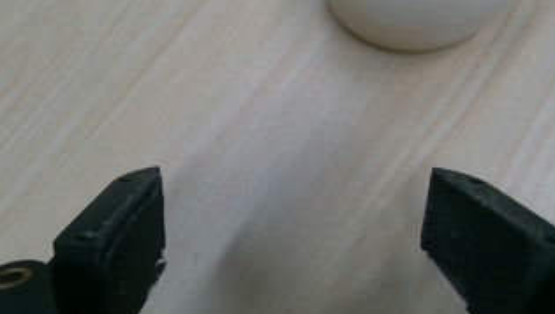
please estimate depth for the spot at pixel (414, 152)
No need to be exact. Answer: It's roughly 13 cm from the lens.
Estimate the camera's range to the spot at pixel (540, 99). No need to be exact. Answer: I'd say 13 cm.
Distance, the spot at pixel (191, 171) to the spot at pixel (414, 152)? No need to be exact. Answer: My estimate is 8 cm.
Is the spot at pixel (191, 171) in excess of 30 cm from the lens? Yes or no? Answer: No.
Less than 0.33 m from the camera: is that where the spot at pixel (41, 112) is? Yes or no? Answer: Yes.
